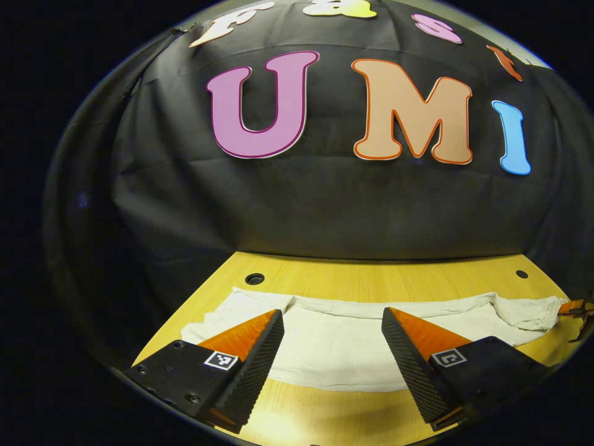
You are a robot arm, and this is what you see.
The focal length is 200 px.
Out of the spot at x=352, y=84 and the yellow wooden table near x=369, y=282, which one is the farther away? yellow wooden table near x=369, y=282
